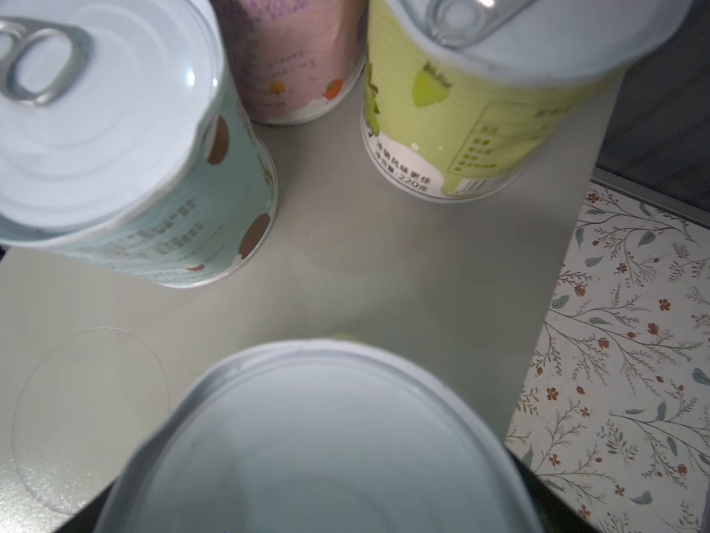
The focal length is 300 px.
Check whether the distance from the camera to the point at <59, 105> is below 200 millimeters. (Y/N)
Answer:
Y
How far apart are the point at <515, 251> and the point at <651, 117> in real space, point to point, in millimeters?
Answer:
503 millimeters
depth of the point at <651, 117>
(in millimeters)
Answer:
446 millimeters
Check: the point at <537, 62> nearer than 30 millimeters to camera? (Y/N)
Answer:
N
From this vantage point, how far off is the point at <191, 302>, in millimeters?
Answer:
116 millimeters
